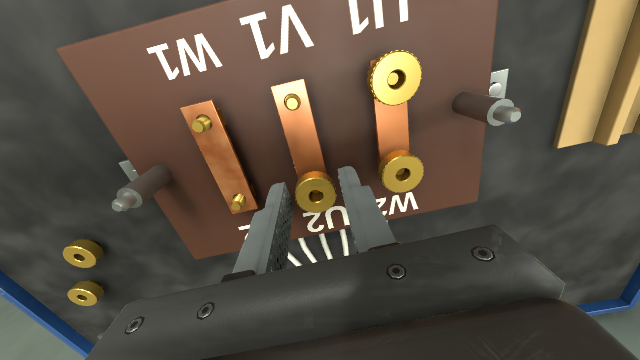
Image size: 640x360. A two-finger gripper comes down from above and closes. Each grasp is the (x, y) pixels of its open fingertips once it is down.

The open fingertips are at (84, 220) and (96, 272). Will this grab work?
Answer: Yes

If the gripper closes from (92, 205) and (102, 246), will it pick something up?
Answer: No

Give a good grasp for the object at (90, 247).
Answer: [[63, 232], [114, 262]]

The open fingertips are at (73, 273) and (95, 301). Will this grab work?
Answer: Yes

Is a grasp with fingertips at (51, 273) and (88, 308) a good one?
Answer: No

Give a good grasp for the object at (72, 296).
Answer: [[66, 276], [114, 298]]

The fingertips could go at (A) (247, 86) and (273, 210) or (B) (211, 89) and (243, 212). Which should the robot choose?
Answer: B

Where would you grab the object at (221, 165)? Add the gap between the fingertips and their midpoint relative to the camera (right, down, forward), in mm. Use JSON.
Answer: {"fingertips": [[197, 166], [257, 151]], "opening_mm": 43, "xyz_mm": [-64, -14, 157]}

